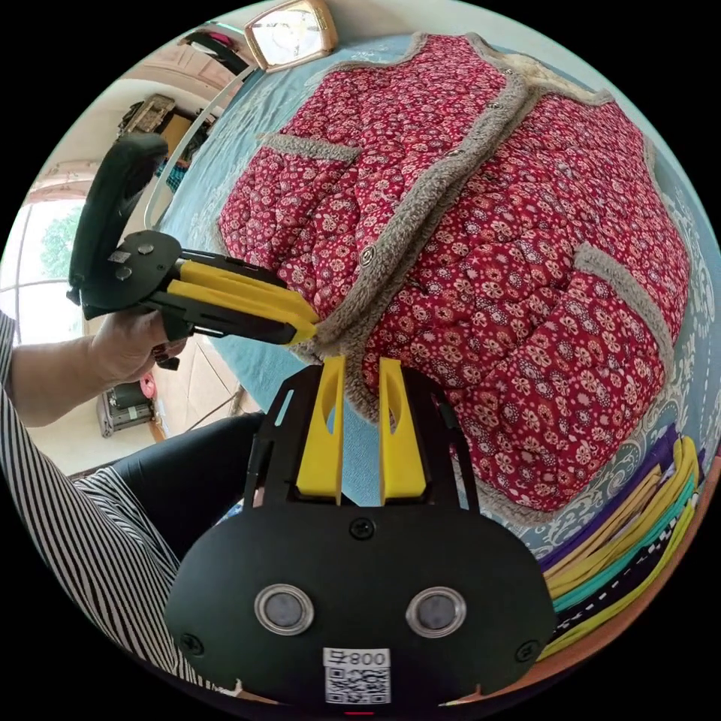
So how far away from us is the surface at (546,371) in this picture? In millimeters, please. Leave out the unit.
98
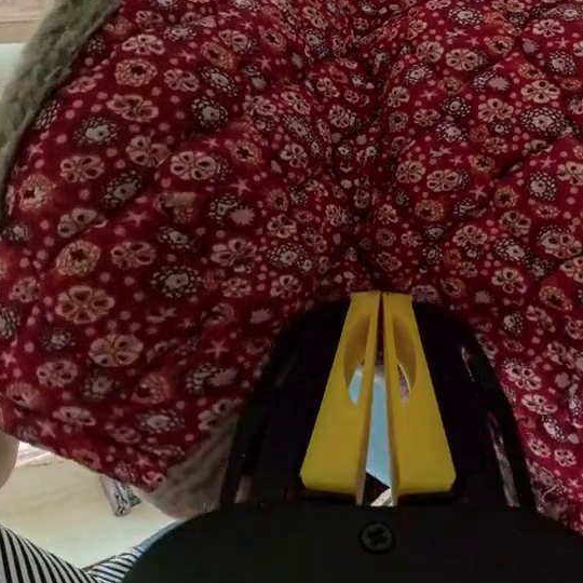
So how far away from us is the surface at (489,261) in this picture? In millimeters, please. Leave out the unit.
120
